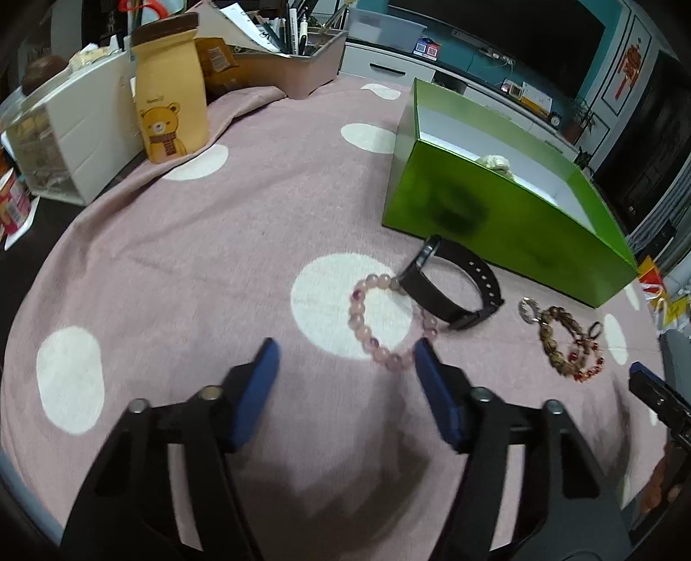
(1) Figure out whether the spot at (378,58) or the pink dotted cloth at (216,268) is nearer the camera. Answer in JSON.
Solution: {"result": "pink dotted cloth at (216,268)"}
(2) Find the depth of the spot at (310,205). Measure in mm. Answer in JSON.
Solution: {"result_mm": 189}
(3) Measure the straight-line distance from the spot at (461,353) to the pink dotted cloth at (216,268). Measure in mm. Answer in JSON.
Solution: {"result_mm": 156}
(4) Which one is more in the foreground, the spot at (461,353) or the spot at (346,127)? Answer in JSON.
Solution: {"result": "spot at (461,353)"}
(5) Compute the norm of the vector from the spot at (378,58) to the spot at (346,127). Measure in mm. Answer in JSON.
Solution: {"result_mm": 1562}
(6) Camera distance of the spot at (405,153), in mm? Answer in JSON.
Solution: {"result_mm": 160}
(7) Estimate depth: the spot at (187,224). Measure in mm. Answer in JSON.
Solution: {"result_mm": 158}
